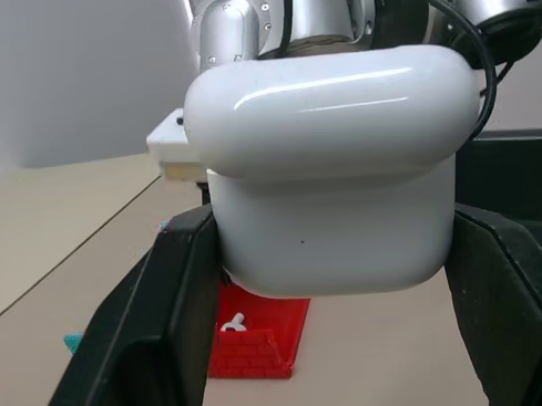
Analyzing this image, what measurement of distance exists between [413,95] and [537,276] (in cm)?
3.4

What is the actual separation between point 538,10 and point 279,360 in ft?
0.92

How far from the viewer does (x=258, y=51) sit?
28.3 cm

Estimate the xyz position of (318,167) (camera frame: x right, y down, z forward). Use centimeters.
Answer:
(0.8, -0.6, 7.5)

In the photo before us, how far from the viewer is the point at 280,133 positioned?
0.233 ft

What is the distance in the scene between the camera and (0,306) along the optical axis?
1.315 feet

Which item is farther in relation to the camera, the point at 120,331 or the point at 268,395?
the point at 268,395

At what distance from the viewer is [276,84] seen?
7.2cm

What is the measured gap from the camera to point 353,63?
72 millimetres

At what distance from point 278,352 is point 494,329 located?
19.4cm

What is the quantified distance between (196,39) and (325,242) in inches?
9.79

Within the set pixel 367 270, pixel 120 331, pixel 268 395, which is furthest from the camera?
pixel 268 395

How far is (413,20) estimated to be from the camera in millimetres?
296

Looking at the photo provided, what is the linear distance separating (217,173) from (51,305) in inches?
14.45

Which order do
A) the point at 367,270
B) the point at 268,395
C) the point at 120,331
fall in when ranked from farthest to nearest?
the point at 268,395, the point at 367,270, the point at 120,331

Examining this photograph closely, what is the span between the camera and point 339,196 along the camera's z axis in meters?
0.08

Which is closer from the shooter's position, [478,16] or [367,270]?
[367,270]

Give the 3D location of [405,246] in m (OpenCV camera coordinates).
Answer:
(0.027, 0.009, 0.086)

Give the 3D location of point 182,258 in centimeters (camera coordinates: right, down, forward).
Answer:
(-1.5, 0.9, 7.4)

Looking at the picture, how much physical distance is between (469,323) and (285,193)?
0.04 metres

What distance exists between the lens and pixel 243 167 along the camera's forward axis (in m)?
0.08

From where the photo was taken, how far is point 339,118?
0.07m

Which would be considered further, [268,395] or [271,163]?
[268,395]
